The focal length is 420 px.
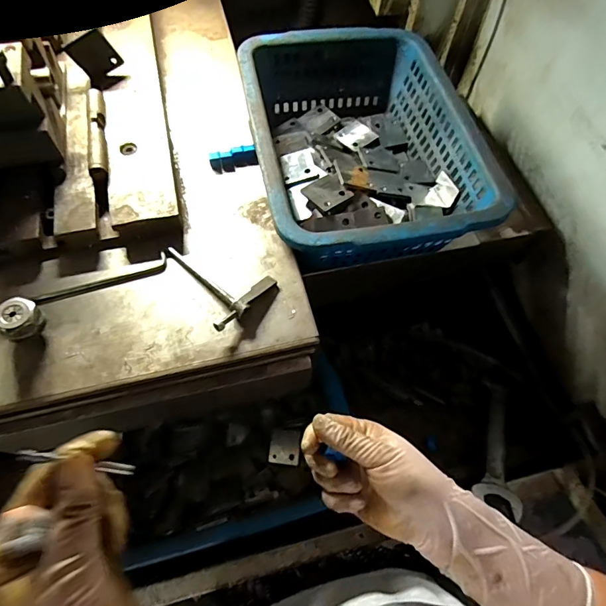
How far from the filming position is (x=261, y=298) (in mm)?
392

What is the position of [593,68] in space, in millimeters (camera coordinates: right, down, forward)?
(348, -281, 506)

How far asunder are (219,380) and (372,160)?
341mm

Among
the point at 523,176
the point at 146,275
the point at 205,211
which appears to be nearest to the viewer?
the point at 146,275

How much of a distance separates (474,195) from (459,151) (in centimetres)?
6.0

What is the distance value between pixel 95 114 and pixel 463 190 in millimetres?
411

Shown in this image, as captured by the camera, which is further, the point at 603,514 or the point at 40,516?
the point at 603,514

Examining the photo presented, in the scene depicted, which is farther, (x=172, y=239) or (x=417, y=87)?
(x=417, y=87)

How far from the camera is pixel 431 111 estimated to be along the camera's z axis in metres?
0.539

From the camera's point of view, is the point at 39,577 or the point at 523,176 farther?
the point at 523,176

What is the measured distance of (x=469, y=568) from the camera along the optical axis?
0.925 feet

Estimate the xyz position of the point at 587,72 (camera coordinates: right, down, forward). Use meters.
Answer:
(0.346, -0.280, 0.513)

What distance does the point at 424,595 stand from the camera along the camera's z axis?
39.3 cm

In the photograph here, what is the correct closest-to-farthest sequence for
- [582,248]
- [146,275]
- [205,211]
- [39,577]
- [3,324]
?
[39,577] → [3,324] → [146,275] → [205,211] → [582,248]

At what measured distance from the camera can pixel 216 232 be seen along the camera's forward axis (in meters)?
0.425

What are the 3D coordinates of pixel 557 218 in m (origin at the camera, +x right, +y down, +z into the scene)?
(0.362, -0.120, 0.599)

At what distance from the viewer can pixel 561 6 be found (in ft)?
1.740

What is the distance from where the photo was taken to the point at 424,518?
0.284 m

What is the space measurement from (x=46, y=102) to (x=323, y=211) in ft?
0.932

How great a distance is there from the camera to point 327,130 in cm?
58.5

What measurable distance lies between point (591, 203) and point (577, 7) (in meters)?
0.234

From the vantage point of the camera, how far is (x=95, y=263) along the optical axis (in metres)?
0.400

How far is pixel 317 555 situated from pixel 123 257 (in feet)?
1.338
